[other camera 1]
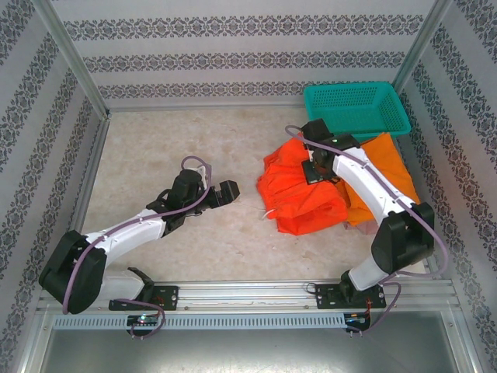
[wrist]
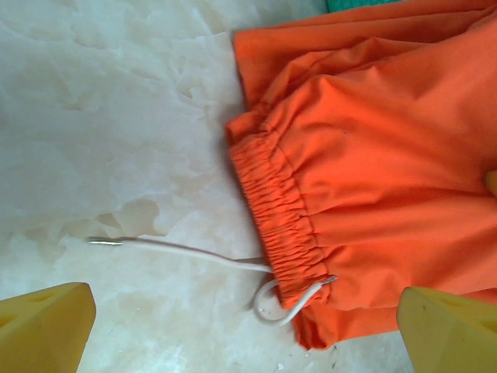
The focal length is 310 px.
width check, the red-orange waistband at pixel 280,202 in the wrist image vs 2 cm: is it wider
Yes

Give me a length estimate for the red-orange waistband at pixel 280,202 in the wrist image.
Around 14.7 cm

